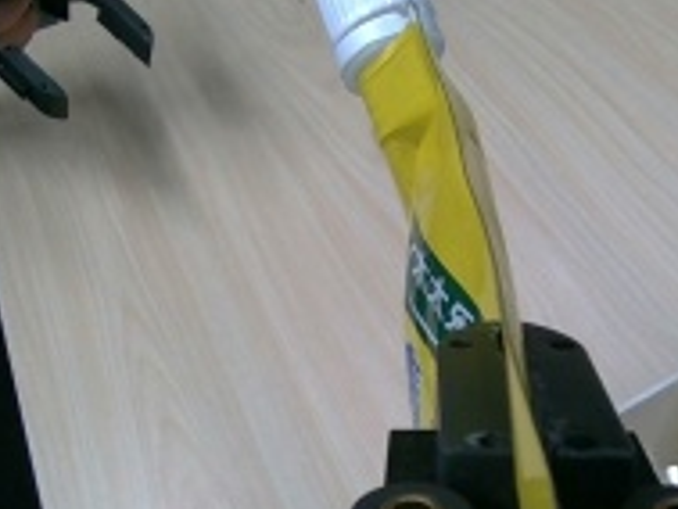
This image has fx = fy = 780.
**Question:** How far into the scene is the spot at (x=643, y=216), counting from the camera?
A. 39.4 cm
B. 23.7 cm
C. 14.3 cm
D. 65.2 cm
**Answer:** A.

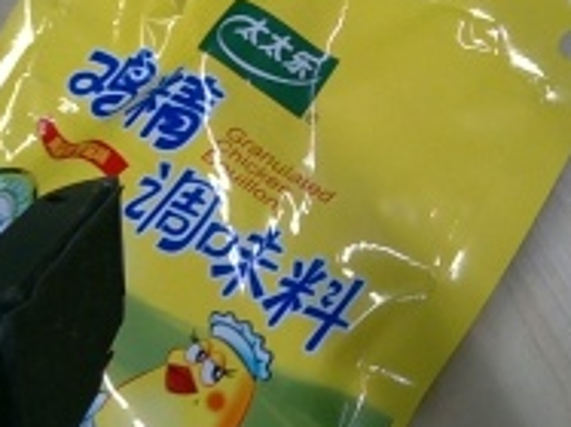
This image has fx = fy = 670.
**Question:** How far into the scene is the spot at (x=206, y=65), counting from the camera?
A. 40.6 cm
B. 10.8 cm
C. 16.8 cm
D. 26.1 cm
**Answer:** C.

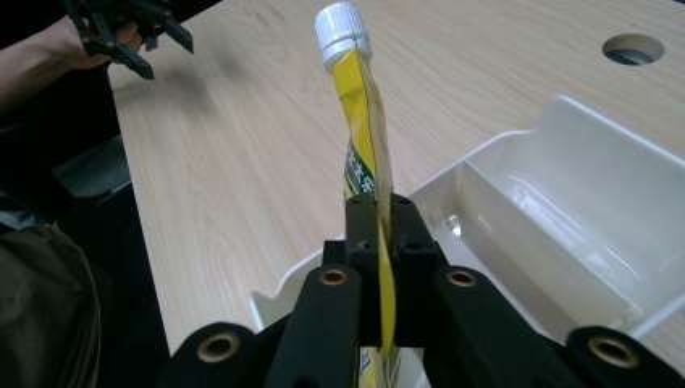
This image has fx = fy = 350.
**Question:** How far into the scene is the spot at (x=270, y=178), counting from the camera?
A. 37.1 cm
B. 11.8 cm
C. 6.7 cm
D. 21.0 cm
**Answer:** A.

